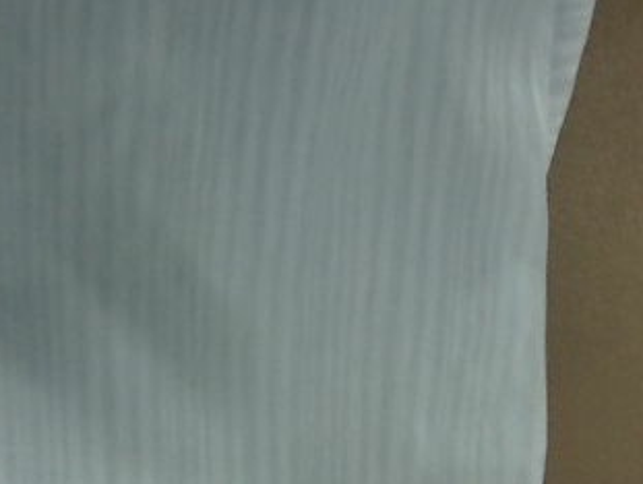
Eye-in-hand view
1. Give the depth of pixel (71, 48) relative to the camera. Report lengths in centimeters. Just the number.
21.0
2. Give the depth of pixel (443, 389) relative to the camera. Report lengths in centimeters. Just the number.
24.7
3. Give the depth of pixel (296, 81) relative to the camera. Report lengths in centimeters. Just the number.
21.5
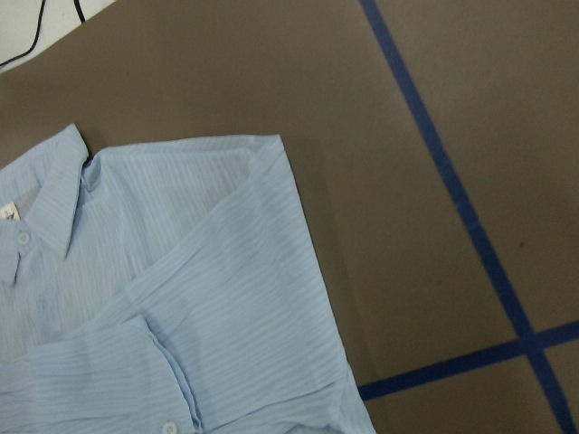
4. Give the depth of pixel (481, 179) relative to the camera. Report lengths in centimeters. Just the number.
27.1
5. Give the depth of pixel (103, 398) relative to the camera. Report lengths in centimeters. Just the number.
34.5
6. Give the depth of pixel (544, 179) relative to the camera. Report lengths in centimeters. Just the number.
25.9
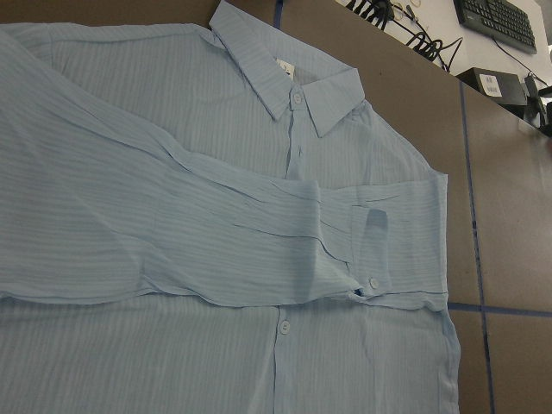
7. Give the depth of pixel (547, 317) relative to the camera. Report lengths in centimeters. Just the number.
72.6
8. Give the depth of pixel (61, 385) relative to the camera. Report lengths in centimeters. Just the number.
27.6
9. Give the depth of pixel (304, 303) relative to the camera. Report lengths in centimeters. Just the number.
39.3
